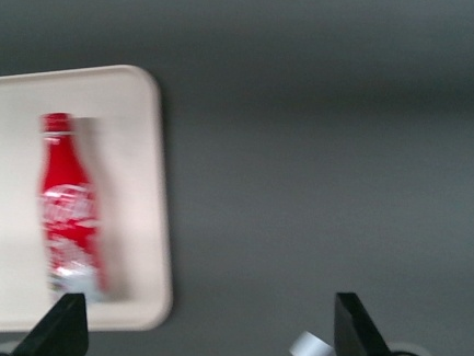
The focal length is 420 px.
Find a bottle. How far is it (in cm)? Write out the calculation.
Location: (68, 196)
Endpoints: (41, 211), (97, 204)
Apparent span = sqrt((97 - 41)**2 + (211 - 204)**2) = 56 px
Actual span ~ 5.2 cm
Distance = focal length * actual span / apparent span = 420 * 5.2 / 56 = 39.0 cm
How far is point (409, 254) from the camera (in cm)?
41.0
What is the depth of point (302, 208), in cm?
42.1
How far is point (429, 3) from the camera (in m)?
0.413
